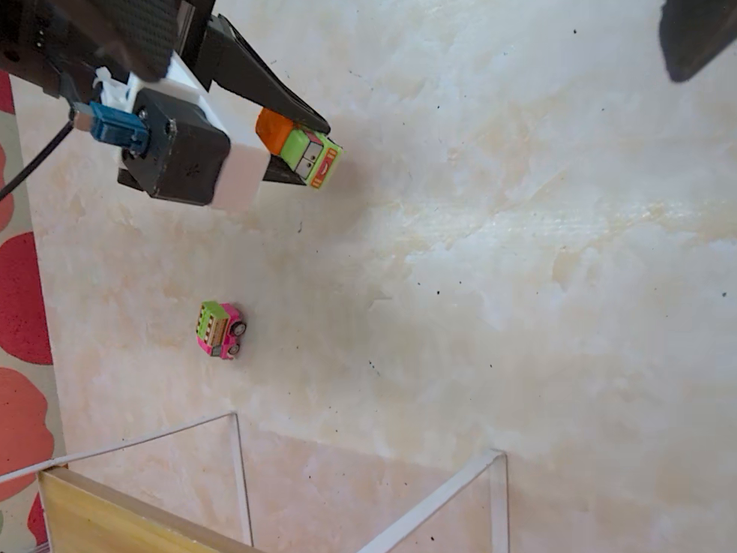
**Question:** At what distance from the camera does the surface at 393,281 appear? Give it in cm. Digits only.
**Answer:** 36

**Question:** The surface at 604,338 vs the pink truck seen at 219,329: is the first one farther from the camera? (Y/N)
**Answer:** N

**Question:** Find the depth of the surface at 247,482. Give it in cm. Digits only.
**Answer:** 49

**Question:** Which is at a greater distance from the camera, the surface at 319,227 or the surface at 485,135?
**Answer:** surface at 319,227

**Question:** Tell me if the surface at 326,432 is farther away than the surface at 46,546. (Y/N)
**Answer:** N

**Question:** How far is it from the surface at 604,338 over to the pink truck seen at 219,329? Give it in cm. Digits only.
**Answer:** 32

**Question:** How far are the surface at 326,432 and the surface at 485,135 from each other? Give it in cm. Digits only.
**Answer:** 25

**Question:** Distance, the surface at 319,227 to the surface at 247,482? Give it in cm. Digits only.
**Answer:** 26

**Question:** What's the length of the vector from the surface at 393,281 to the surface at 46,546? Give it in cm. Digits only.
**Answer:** 78

